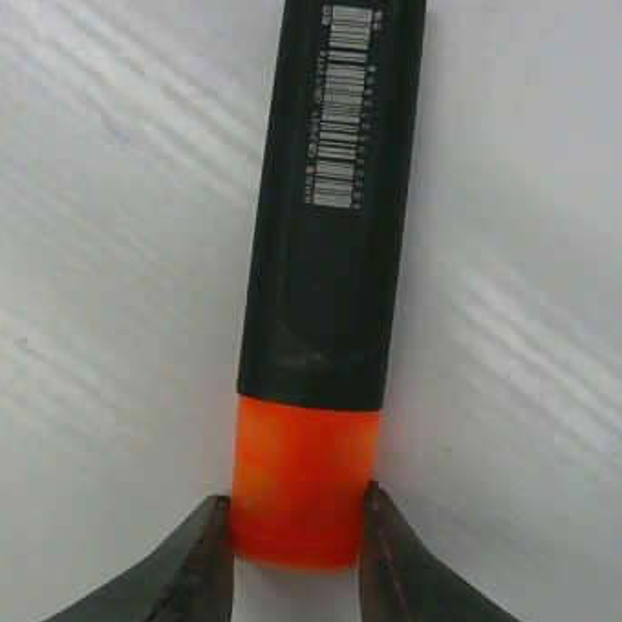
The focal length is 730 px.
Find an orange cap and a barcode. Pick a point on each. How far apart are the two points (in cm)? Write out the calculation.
Orange cap: pixel (302, 458), depth ≈ 13.3 cm
Barcode: pixel (346, 64), depth ≈ 12.0 cm
Offset in the image plane ≈ 6.7 cm
Depth offset = 13.3 − 12.0 = 1.3 cm
Total distance = √(offset in the image plane² + depth offset²) = √(6.7² + 1.3²) = 6.8 cm
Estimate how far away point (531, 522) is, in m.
0.146
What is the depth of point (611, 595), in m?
0.148
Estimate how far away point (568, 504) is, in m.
0.145
